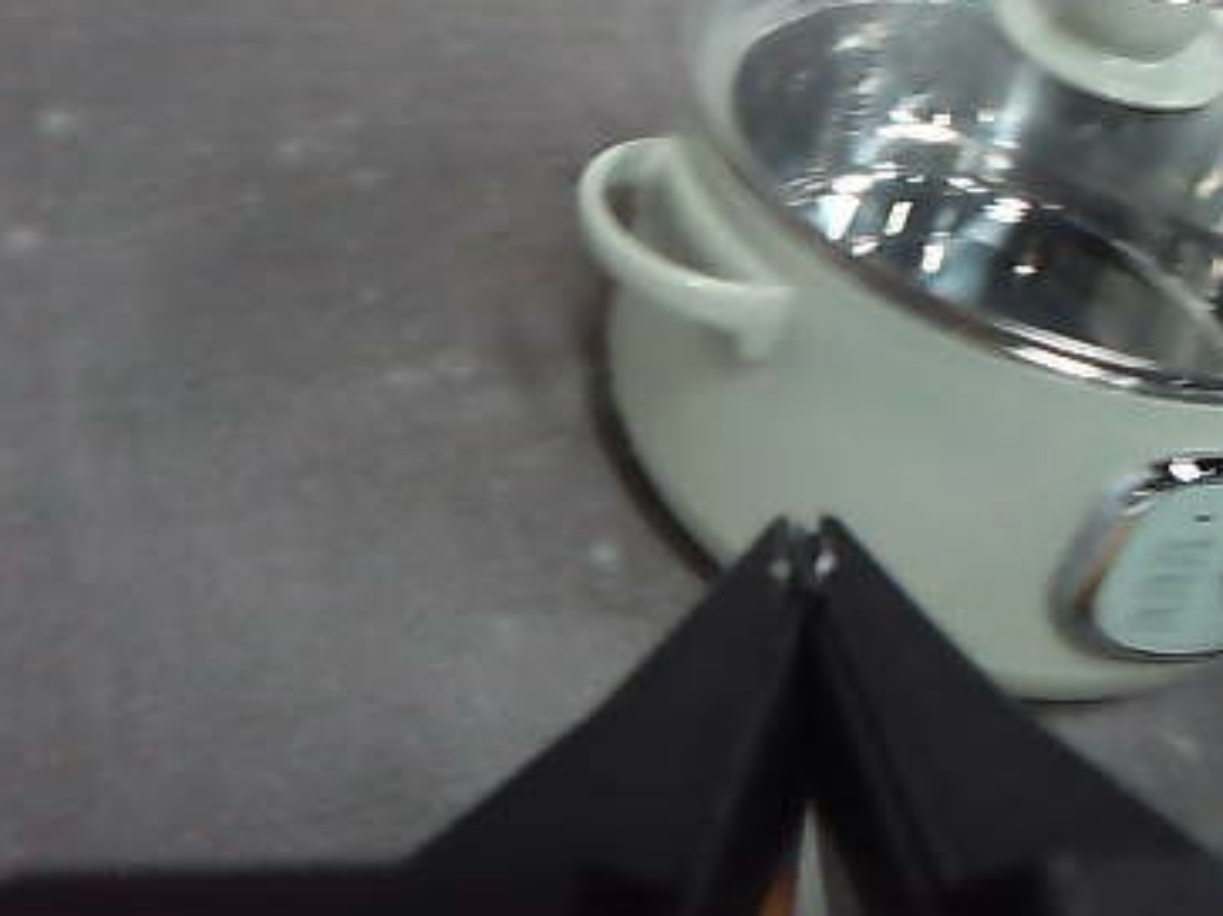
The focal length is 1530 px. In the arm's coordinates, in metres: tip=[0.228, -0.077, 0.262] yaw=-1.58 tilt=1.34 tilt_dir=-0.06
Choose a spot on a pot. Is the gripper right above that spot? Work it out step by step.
Pot: at (1133, 436)
Where the gripper would land: below the picture
Error right in the picture ≈ 0.106 m
Error up in the picture ≈ 0.184 m
Picture right, in the arm's axes = (cos(yaw), sin(yaw)) = (cos(-1.58), sin(-1.58)) = (-0.009, -1.000)
Picture up, in the arm's axes = (-sin(yaw), cos(yaw)) = (1.000, -0.009)
Move = error right * picture right + error up * picture up = 0.106 * (-0.009, -1.000) + 0.184 * (1.000, -0.009) = (0.183, -0.108) m
New position = tip + move = (0.228, -0.077) + (0.183, -0.108) = (0.411, -0.185) m
Distance to move = sqrt(0.183^2 + (-0.108)^2) = 0.212 m
Lined up (within 0.02 m)? 0.212 >= 0.02, so no
